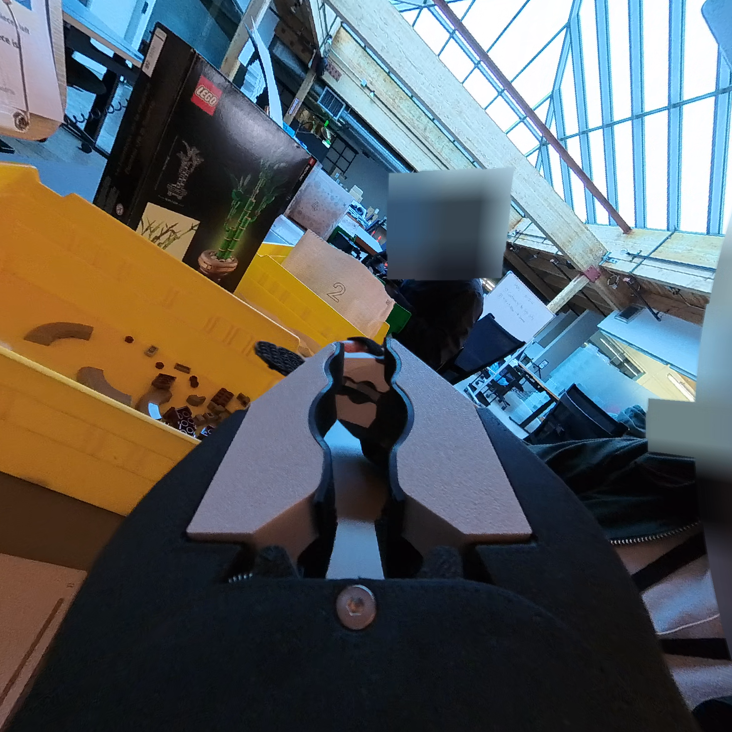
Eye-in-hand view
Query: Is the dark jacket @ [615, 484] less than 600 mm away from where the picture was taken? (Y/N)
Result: Y
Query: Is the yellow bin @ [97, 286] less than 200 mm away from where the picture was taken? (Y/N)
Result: N
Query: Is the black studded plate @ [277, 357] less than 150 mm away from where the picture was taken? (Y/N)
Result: N
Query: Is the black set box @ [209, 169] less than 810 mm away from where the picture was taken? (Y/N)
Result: Y
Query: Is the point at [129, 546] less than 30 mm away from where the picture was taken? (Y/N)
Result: N
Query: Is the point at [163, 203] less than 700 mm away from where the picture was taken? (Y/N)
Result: Y
